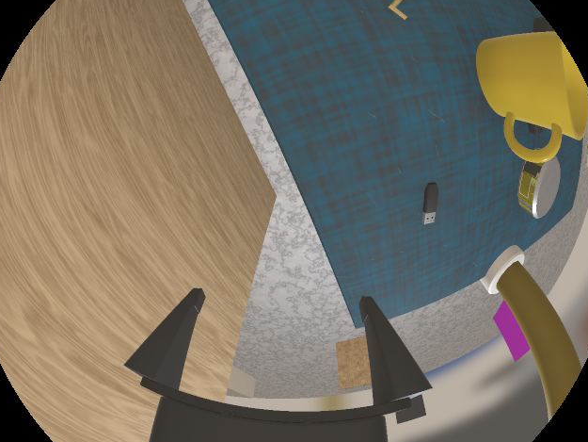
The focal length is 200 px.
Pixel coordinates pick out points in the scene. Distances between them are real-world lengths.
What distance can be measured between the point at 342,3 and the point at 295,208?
88.0 centimetres

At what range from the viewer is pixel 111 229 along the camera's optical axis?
173mm

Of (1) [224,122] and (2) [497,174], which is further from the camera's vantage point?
(1) [224,122]

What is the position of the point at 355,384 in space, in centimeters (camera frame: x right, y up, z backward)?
(49.4, -131.3, -119.7)

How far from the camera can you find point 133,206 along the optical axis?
0.21 m

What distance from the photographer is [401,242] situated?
0.586 ft

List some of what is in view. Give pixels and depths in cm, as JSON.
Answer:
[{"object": "plug", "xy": [430, 203], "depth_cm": 14.9}]

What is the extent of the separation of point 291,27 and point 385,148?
0.11 meters

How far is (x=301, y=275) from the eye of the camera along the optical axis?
3.848ft

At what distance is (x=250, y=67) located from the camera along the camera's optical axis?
11.1 cm

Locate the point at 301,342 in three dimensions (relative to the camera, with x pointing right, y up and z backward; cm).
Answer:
(7.1, -111.3, -162.5)

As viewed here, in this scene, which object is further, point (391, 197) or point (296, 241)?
point (296, 241)

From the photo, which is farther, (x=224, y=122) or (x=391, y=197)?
(x=224, y=122)

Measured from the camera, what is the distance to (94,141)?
15.8cm

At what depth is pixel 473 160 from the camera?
13.1 cm

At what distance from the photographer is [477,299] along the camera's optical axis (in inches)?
53.66

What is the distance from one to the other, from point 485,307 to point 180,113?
10.078 feet

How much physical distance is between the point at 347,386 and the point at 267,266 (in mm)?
1226
